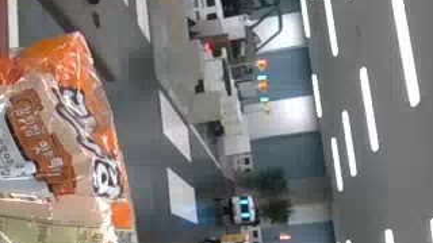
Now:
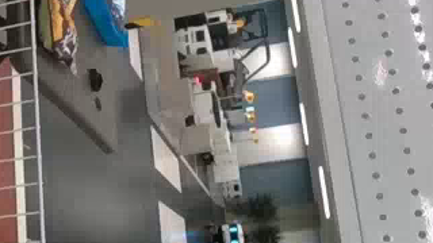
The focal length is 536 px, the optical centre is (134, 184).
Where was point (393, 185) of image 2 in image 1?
out of view
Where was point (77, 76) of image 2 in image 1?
out of view
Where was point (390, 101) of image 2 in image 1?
out of view
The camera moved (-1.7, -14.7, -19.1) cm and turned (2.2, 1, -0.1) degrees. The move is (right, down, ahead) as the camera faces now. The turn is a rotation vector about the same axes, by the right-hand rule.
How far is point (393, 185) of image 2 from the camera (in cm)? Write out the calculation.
In image 1: out of view, so can't triangulate
Depth by eye ≈ 40.0 cm
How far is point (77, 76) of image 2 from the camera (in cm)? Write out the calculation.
In image 1: out of view, so can't triangulate
Depth by eye ≈ 151.8 cm
